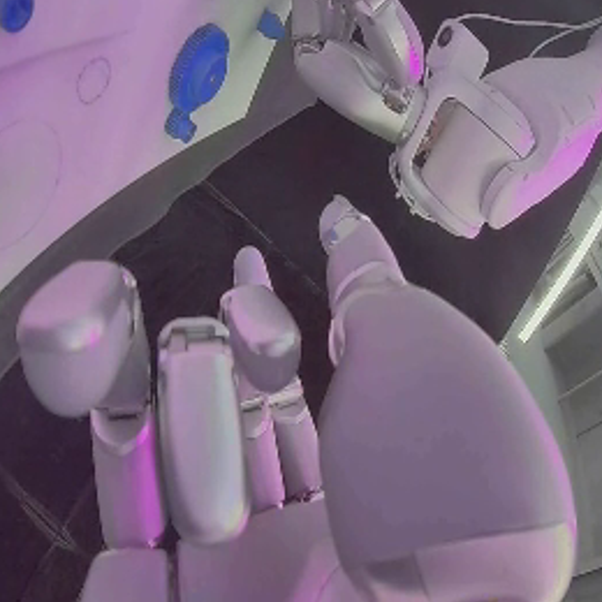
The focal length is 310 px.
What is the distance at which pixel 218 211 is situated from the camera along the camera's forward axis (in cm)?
94.8

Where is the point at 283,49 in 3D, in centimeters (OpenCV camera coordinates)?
(-2.9, -27.2, 37.4)

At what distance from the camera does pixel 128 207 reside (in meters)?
0.264

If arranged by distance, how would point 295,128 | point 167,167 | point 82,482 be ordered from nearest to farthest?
point 167,167
point 82,482
point 295,128

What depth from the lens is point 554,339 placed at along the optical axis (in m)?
2.411

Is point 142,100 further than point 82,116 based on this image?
Yes

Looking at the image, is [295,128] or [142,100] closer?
[142,100]

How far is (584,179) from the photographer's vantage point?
0.926 meters

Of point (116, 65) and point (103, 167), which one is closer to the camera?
point (116, 65)

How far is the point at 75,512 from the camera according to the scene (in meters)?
0.517

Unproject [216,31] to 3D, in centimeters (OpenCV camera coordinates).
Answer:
(-6.9, -16.6, 20.6)

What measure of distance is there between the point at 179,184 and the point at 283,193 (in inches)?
28.39

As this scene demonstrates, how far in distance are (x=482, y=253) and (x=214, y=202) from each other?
0.990 metres

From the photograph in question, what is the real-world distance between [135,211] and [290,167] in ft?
2.599

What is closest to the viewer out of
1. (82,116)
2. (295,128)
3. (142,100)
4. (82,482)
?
(82,116)

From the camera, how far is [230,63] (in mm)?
276

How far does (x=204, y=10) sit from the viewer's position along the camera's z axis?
189 mm

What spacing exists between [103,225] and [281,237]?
86.2cm

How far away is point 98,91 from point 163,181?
0.155m

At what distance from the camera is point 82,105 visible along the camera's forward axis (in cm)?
14.4

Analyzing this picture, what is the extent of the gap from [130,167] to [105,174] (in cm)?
3.1

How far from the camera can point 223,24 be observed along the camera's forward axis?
0.221 m

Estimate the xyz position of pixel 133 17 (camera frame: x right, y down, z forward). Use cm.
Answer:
(-9.4, -12.3, 13.2)
